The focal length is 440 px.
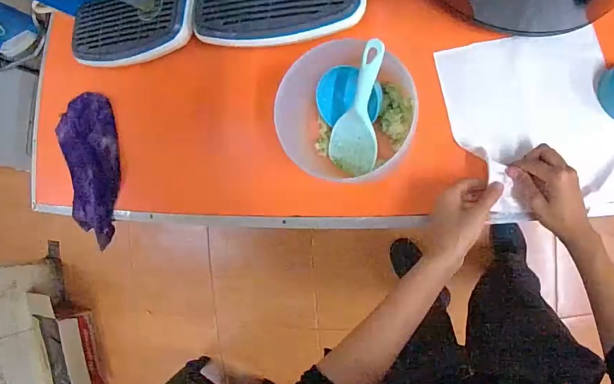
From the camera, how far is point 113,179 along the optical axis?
738mm

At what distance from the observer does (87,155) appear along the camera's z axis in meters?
0.75

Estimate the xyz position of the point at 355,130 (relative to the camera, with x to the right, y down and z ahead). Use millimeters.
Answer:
(61, -78, 547)

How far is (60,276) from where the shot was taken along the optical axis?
1950 millimetres

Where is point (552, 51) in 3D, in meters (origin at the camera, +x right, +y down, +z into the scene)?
(0.341, -0.196, 0.515)

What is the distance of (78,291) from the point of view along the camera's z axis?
1.92 m

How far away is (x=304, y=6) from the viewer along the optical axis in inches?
22.04

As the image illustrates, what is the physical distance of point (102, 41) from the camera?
656 mm

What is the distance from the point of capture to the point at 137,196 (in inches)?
27.89

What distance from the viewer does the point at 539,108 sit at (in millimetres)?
525

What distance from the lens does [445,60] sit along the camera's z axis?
0.57m
